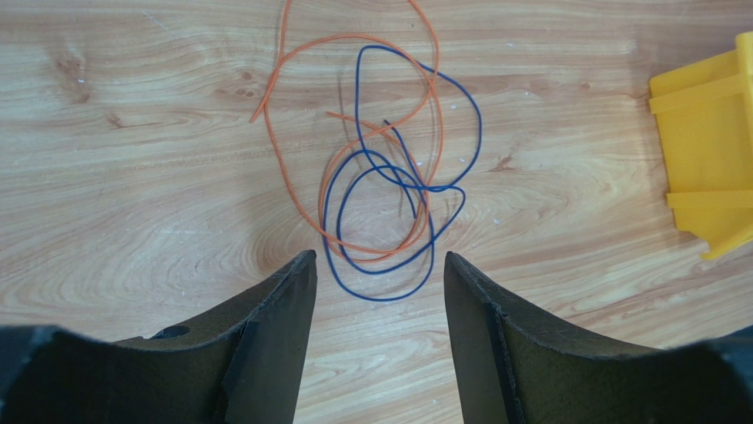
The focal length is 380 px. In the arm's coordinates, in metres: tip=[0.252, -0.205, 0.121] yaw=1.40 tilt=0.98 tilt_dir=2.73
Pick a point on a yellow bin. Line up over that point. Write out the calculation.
Yellow bin: at (702, 93)
Spot straight below the gripper: (327, 253)
Error right in the picture ≈ 0.292 m
Error up in the picture ≈ 0.129 m
Picture right, in the arm's axes = (cos(yaw), sin(yaw)) = (cos(1.40), sin(1.40)) = (0.170, 0.985)
Picture up, in the arm's axes = (-sin(yaw), cos(yaw)) = (-0.985, 0.170)
Move = error right × picture right + error up × picture up = 0.292 × (0.170, 0.985) + 0.129 × (-0.985, 0.170) = (-0.077, 0.310) m
Goal = tip + move = (0.252, -0.205) + (-0.077, 0.310) = (0.175, 0.105) m
Length of the move = √((-0.077)² + 0.310²) = 0.319 m
Lined up already (within 0.02 m)? 0.319 ≥ 0.02, so no
